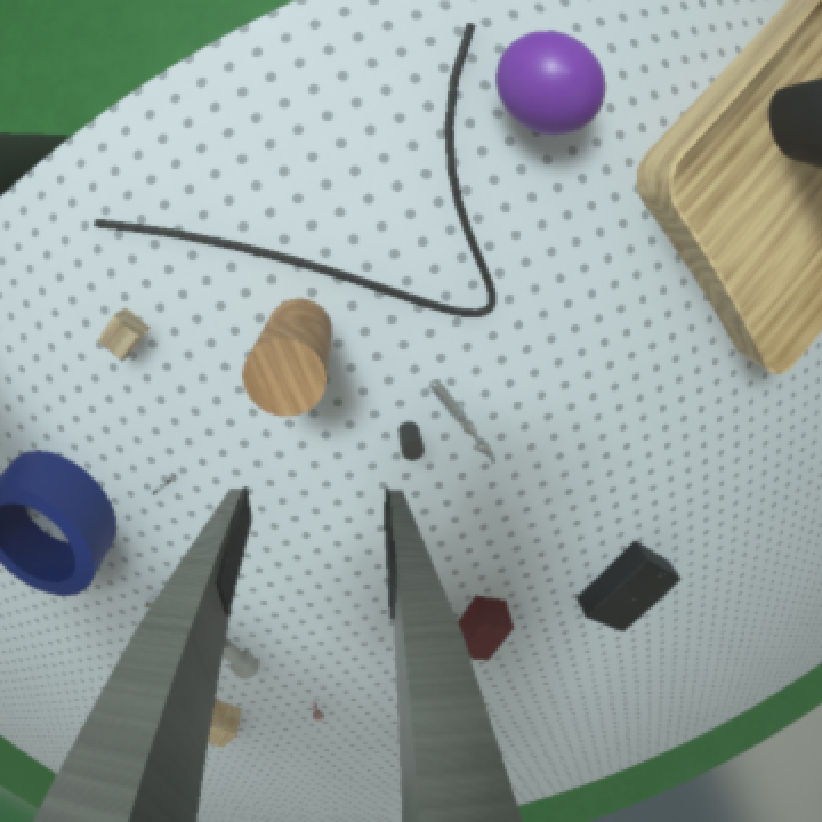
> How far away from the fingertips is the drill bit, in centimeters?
20.8 cm
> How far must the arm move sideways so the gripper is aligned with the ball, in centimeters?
9.7 cm right
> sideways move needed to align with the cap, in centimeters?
4.0 cm right
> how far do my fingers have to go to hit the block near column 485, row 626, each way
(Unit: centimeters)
11.0 cm right; 25.0 cm down; 14.8 cm forward
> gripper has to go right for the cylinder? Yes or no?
No
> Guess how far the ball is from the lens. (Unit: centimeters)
18.3 cm
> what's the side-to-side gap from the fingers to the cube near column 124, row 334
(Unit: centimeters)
12.6 cm left
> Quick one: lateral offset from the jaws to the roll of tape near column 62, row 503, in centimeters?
19.2 cm left
